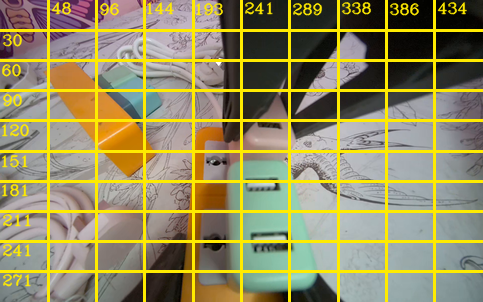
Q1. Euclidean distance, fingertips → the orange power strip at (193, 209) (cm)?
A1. 3.0 centimetres

